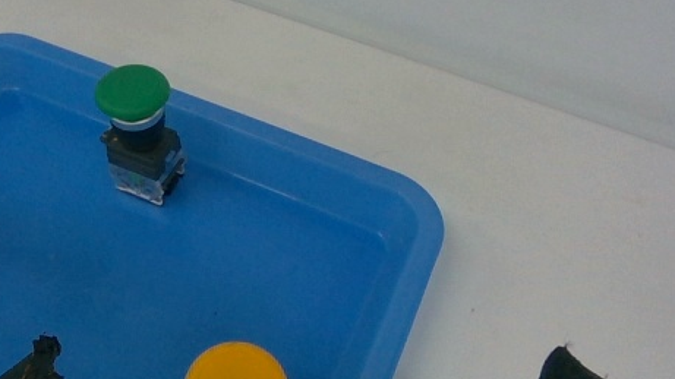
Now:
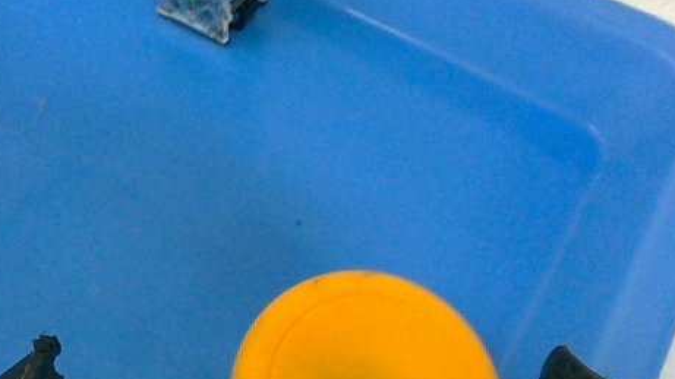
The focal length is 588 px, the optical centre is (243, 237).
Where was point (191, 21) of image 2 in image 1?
[138, 193]
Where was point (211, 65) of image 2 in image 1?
[153, 219]
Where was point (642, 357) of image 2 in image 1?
[387, 362]
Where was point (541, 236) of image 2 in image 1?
[353, 302]
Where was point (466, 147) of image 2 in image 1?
[309, 254]
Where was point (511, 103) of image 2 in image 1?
[334, 223]
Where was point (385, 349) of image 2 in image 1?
[240, 371]
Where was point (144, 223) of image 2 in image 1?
[125, 323]
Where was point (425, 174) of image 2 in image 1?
[286, 274]
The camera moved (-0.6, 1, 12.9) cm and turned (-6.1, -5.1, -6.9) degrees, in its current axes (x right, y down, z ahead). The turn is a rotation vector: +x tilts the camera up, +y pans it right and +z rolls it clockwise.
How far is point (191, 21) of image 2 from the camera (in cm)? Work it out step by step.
Match in image 1: (138, 193)
Lens distortion: small
Corrected for the turn = (138, 193) rotated by (6.1, 5.1, 6.9) degrees = (200, 121)
Shift in y = 121 − 21 = 100 px
Pixels from centre = 121 − 237 = -116 px
Depth = (focal length × move down − pixels from centre × move ahead) ÷ shift = (588 × 1 − (-116) × 12.9) ÷ 100 = (588 − (-1496.4)) ÷ 100 = 2084.4 ÷ 100 = 20.8 cm
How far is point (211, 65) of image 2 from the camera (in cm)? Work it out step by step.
Match in image 1: (153, 219)
Lens distortion: small
Corrected for the turn = (153, 219) rotated by (6.1, 5.1, 6.9) degrees = (212, 149)
Shift in y = 149 − 65 = 84 px
Pixels from centre = 149 − 237 = -88 px
Depth = (focal length × move down − pixels from centre × move ahead) ÷ shift = (588 × 1 − (-88) × 12.9) ÷ 84 = (588 − (-1135.2)) ÷ 84 = 1723.2 ÷ 84 = 20.5 cm
